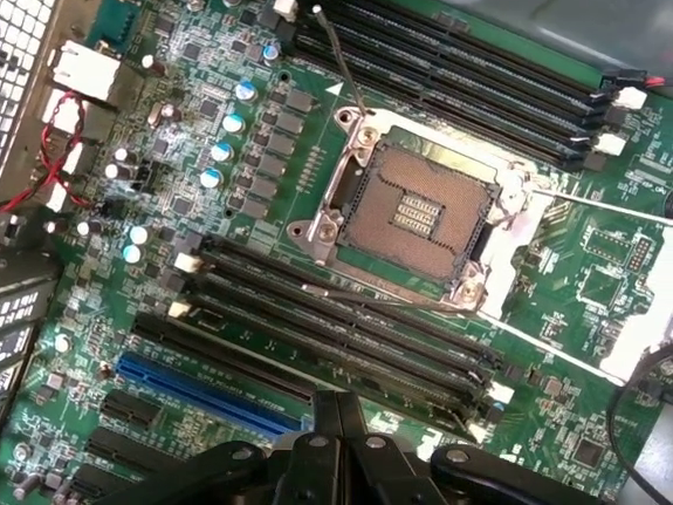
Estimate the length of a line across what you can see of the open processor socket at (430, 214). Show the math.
Real size ≈ 8.6 cm
Edge pixels: (333, 176), (517, 248)
Size in the image = sqrt((517 - 333)^2 + (248 - 176)^2) = 198 px
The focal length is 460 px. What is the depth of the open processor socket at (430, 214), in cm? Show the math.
Distance from the camera = focal length * real size / size in the image = 460 * 8.6 / 198 = 20.0 cm
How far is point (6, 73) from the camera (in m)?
0.162
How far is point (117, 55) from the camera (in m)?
0.203
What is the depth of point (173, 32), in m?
0.209
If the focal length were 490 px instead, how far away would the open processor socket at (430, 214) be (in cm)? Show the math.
Distance from the camera = focal length * real size / size in the image = 490 * 8.6 / 198 = 21.3 cm
